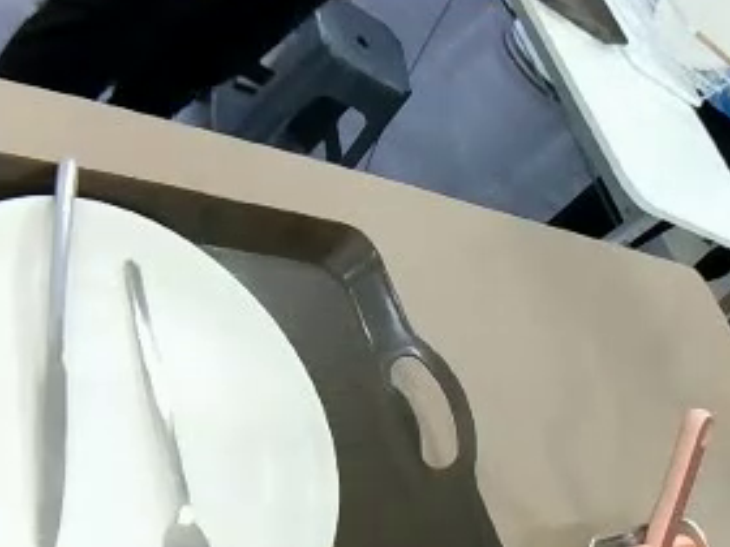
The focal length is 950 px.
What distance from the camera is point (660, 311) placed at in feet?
3.454

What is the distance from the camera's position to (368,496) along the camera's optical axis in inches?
22.24

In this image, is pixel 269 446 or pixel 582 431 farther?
pixel 582 431

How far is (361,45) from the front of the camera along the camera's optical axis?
197.8cm

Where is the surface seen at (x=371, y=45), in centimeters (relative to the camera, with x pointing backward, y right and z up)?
(-201.4, 0.4, 49.1)

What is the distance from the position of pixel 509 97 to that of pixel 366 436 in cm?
277.4

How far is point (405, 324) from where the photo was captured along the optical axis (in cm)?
65.7

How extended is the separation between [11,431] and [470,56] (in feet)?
9.685

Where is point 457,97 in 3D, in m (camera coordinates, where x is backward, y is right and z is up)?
(-2.936, 0.279, 0.553)

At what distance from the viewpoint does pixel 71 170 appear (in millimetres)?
503

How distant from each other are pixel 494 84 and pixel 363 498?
2785 millimetres

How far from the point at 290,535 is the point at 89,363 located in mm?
137

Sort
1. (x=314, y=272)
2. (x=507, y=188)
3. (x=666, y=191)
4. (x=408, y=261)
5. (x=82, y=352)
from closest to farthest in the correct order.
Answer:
1. (x=82, y=352)
2. (x=314, y=272)
3. (x=408, y=261)
4. (x=666, y=191)
5. (x=507, y=188)

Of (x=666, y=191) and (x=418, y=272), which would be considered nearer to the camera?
(x=418, y=272)

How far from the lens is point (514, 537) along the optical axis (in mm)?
634

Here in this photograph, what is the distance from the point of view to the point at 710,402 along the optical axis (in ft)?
3.277

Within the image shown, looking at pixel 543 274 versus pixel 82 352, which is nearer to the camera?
pixel 82 352

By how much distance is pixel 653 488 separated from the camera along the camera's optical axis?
80.7 centimetres

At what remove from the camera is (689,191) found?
1470 mm

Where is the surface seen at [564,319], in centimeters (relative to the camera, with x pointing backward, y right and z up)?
(-87.5, 18.7, -4.2)

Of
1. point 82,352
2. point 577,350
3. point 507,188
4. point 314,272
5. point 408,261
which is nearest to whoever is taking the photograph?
point 82,352

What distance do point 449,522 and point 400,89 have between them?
58.36 inches

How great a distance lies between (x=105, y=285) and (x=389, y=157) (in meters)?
1.977
